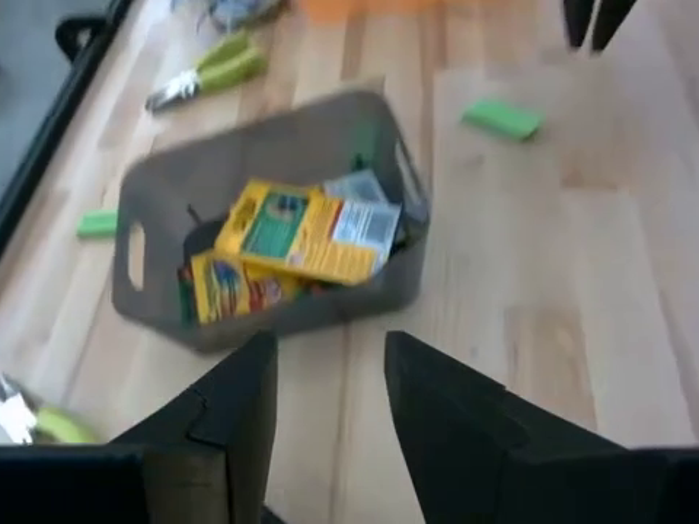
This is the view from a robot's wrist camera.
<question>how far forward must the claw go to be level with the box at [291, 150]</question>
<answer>10.6 in.</answer>
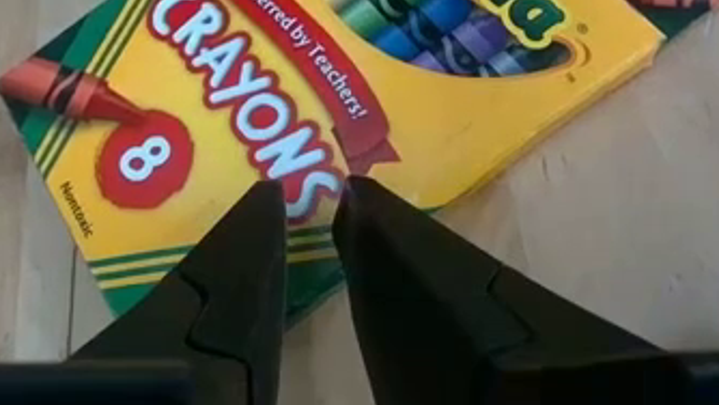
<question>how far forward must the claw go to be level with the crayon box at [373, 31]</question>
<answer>1.0 in.</answer>
